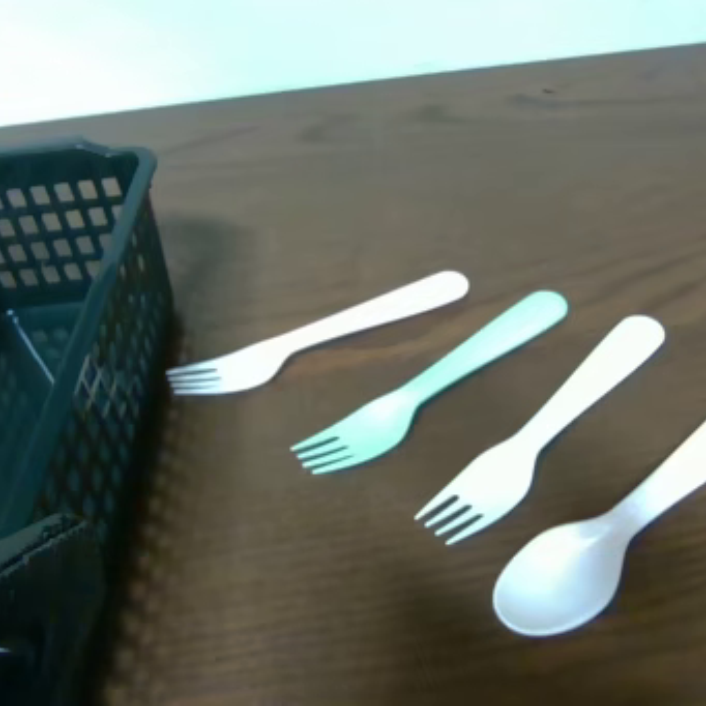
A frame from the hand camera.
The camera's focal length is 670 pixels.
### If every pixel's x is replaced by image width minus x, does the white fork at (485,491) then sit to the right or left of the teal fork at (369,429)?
Left.

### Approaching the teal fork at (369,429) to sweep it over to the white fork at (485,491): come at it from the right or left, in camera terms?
Left.

